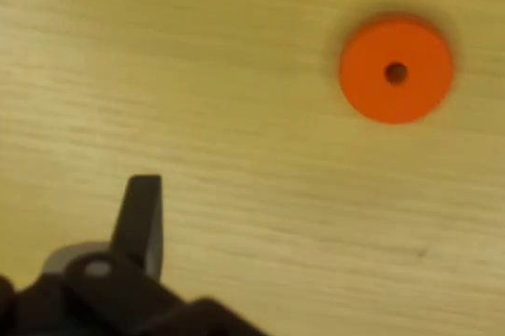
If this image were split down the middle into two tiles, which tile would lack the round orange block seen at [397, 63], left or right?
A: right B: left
B
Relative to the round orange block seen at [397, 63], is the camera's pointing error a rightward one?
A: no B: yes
A
